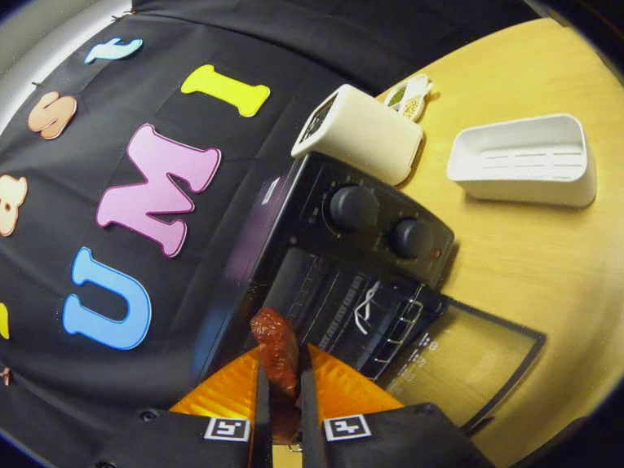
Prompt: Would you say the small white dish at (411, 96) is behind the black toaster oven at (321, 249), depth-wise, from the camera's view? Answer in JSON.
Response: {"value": true}

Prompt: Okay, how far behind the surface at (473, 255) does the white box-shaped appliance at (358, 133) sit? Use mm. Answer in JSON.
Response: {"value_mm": 104}

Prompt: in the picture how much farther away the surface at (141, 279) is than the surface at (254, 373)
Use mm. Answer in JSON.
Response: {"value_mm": 531}

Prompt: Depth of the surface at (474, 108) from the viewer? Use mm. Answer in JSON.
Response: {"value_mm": 280}

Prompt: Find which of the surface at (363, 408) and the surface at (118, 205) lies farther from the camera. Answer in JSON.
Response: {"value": "surface at (118, 205)"}

